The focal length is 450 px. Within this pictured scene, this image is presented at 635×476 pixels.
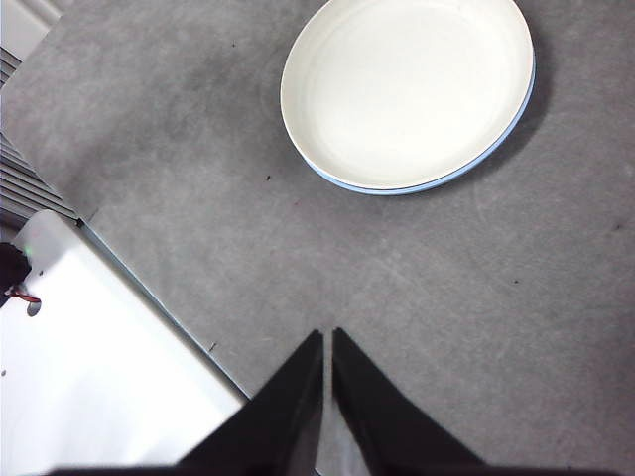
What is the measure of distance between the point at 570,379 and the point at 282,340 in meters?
0.201

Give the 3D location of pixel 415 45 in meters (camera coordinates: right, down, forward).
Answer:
(0.079, -0.170, 0.397)

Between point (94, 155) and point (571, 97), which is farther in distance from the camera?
point (94, 155)

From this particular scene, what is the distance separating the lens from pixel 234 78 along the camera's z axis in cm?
47.8

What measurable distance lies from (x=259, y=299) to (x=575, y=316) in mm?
233

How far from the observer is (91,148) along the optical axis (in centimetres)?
52.4

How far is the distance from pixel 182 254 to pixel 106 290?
0.280 feet

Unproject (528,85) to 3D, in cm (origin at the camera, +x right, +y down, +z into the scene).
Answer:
(14.5, -10.8, 32.2)

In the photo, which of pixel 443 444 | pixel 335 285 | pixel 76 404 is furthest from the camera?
pixel 76 404

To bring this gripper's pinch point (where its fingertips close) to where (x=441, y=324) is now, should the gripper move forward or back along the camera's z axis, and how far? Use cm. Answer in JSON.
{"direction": "forward", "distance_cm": 19.2}

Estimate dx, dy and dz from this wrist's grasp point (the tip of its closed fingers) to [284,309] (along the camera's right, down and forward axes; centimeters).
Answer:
(-3.5, 3.0, 24.1)

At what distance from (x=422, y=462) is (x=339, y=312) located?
281 mm

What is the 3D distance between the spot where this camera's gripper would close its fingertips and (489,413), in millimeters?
211

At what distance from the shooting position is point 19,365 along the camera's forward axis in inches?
17.40

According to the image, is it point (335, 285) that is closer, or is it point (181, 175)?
point (335, 285)

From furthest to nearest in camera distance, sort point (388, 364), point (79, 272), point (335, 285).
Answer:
point (79, 272) → point (335, 285) → point (388, 364)

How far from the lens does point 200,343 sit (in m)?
0.381

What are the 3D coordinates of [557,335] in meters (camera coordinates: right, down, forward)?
(0.148, 0.063, 0.287)

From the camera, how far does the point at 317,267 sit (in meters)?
0.367

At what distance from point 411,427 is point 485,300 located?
9.98 inches

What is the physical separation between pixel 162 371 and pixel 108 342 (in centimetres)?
7.0

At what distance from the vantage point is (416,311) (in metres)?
0.325

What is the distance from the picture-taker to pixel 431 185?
0.334 metres

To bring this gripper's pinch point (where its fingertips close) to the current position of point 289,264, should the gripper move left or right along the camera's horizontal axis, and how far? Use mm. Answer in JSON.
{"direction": "left", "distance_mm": 32}

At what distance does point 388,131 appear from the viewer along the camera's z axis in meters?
0.379

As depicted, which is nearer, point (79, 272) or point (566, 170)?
point (566, 170)

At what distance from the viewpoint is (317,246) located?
0.374 m
